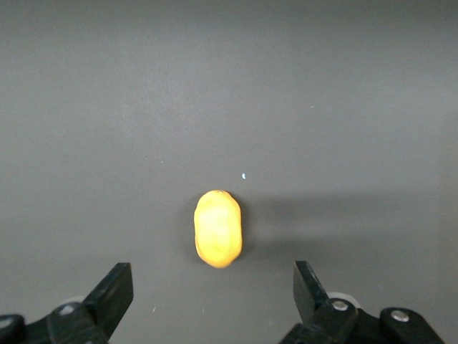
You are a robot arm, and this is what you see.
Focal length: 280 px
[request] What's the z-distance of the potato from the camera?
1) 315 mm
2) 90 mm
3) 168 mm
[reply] 1
